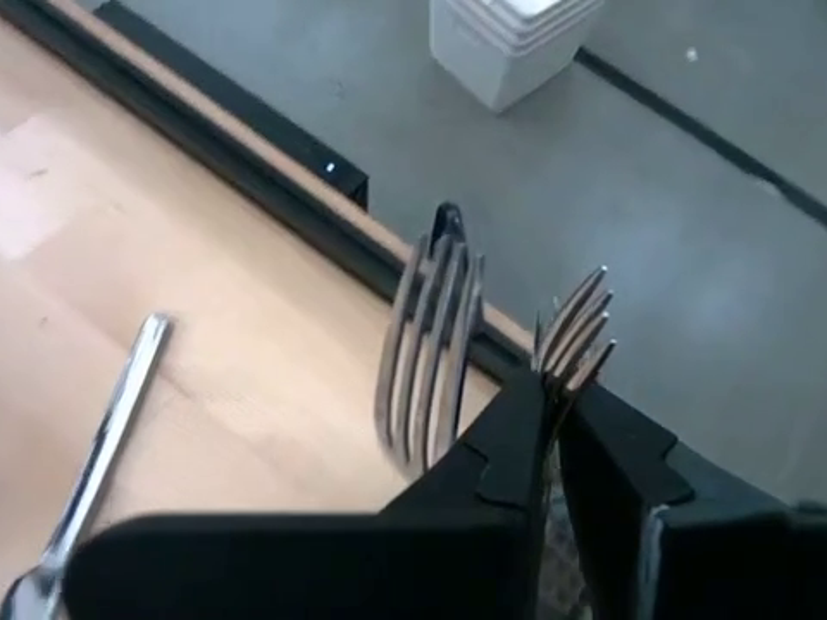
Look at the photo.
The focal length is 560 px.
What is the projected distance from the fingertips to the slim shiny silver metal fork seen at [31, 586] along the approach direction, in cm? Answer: 7.8
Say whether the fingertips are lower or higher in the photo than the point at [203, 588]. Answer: higher
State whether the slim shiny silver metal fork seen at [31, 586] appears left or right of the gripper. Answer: left
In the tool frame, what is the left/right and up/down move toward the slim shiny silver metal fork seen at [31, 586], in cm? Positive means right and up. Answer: [-20.1, -13.3]
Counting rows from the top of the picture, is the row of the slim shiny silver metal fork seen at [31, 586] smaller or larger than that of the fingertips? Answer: larger
